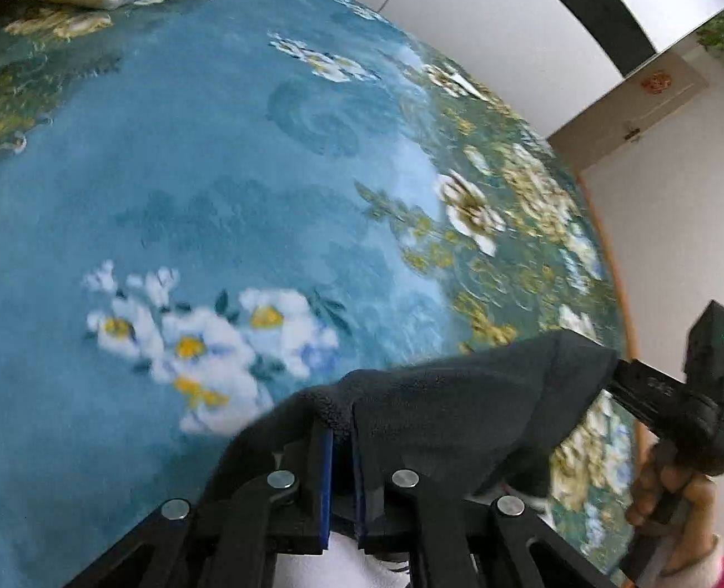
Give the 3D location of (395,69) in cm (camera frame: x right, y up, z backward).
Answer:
(8.1, 48.8, -62.1)

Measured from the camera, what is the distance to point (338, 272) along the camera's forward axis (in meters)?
0.35

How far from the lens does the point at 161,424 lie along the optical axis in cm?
21.3

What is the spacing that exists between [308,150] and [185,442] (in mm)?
351

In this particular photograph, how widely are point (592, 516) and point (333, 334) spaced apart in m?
0.64

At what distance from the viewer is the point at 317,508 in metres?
0.07

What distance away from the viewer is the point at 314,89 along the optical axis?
456mm

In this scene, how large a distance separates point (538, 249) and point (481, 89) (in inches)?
24.24

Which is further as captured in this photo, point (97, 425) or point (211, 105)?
point (211, 105)

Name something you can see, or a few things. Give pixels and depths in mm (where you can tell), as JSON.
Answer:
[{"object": "dark grey fleece garment", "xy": [446, 403]}, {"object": "door", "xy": [663, 115]}, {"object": "blue floral bed", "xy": [162, 181], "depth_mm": 283}]

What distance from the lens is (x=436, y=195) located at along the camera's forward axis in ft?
1.62

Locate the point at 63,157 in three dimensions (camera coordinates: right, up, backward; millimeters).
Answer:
(-302, 150, -228)

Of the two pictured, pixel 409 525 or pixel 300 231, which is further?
pixel 300 231

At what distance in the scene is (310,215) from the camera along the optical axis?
35.9 centimetres

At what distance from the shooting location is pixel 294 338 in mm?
302

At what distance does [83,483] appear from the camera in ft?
0.52

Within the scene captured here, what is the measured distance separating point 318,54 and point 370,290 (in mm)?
469

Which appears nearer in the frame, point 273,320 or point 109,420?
point 109,420
